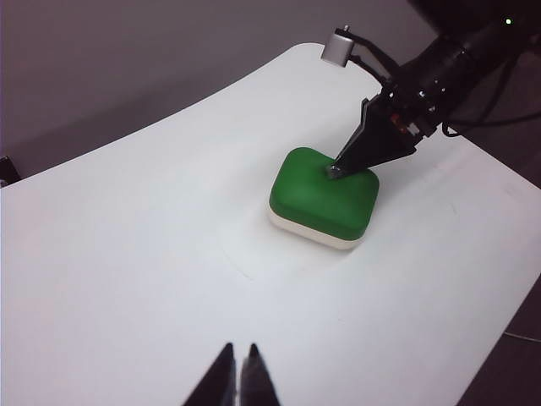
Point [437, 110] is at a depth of 323 millimeters.
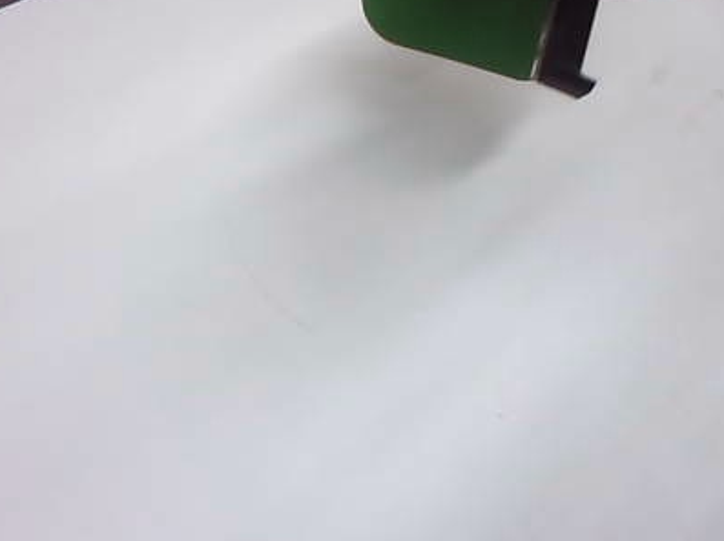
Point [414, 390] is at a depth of 351 millimeters.
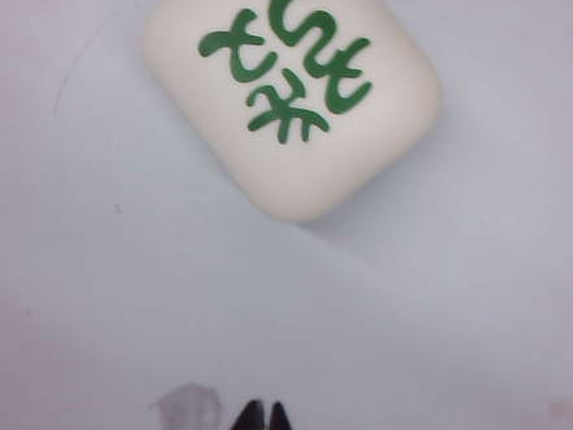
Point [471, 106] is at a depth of 264 millimeters.
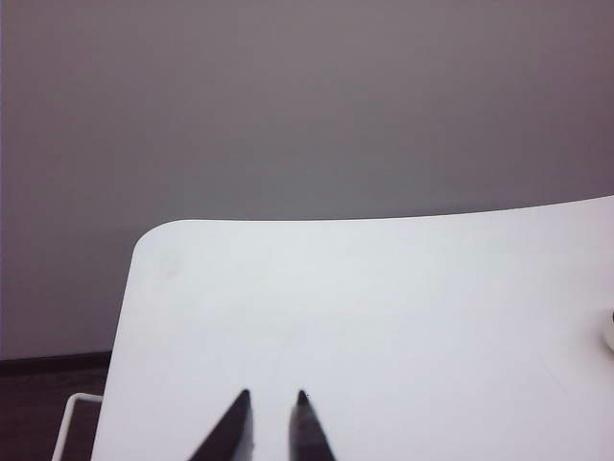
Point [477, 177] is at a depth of 843 millimeters.
